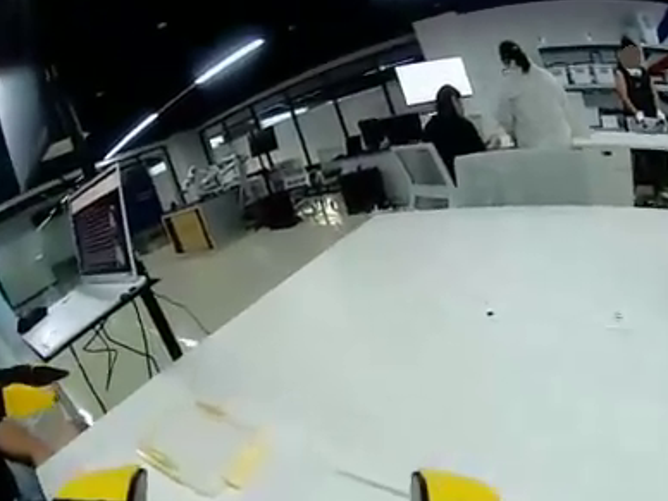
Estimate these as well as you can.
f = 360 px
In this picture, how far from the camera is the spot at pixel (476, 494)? 82mm
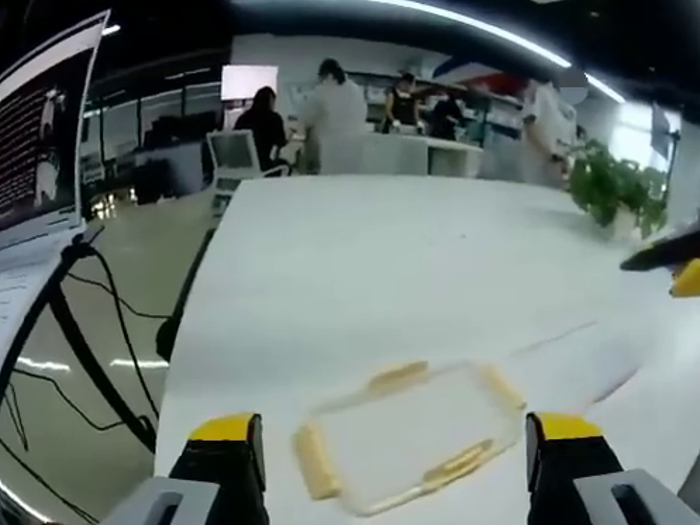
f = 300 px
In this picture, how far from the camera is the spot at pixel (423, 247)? 537mm
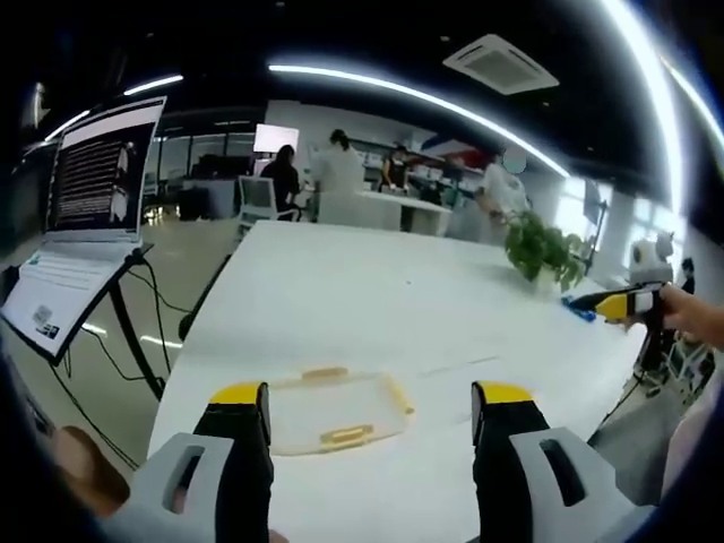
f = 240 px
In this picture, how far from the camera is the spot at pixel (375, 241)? 1020mm
